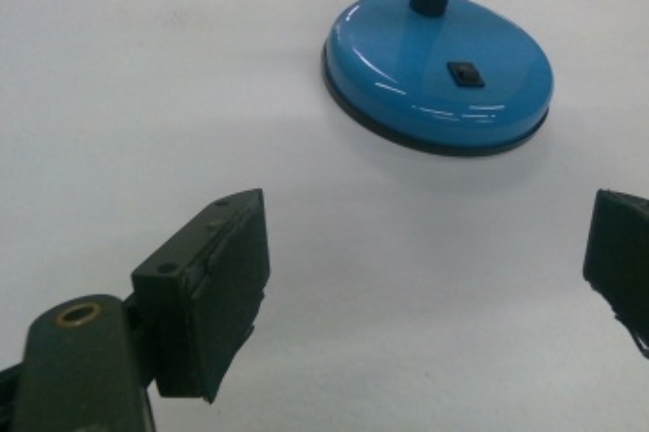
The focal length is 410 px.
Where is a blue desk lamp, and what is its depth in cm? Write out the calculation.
Location: (438, 78)
Opposite edges: (346, 11), (528, 136)
Size in the image = sqrt((528 - 346)^2 + (136 - 11)^2) = 221 px
True size ≈ 12.9 cm
Distance = focal length * true size / size in the image = 410 * 12.9 / 221 = 23.9 cm
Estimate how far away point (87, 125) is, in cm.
19.0
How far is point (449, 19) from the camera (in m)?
0.259
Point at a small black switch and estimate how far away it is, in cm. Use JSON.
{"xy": [463, 70], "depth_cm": 22.1}
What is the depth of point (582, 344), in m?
0.160
